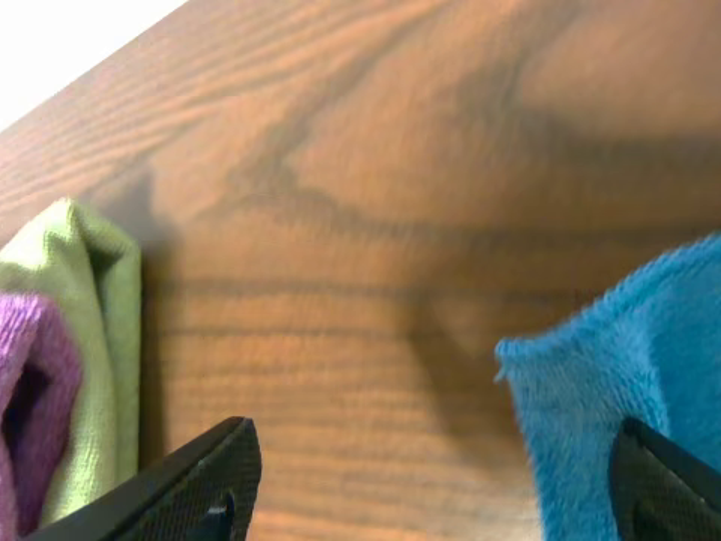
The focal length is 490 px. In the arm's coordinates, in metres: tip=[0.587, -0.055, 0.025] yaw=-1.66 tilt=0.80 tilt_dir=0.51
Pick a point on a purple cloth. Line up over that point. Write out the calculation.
Purple cloth: at (11, 350)
Where the gripper would land: (485, 427)
Error right in the image ≈ -0.136 m
Error up in the image ≈ 0.017 m
Image right, in the arm's axes = (cos(yaw), sin(yaw)) = (cos(-1.66), sin(-1.66)) = (-0.089, -0.996)
Image up, in the arm's axes = (-sin(yaw), cos(yaw)) = (0.996, -0.089)
Move = error right × image right + error up × image up = -0.136 × (-0.089, -0.996) + 0.017 × (0.996, -0.089) = (0.029, 0.134) m
Goal = tip + move = (0.587, -0.055) + (0.029, 0.134) = (0.616, 0.079) m
Length of the move = √(0.029² + 0.134²) = 0.137 m
Lined up already (within 0.02 m)? 0.137 ≥ 0.02, so no
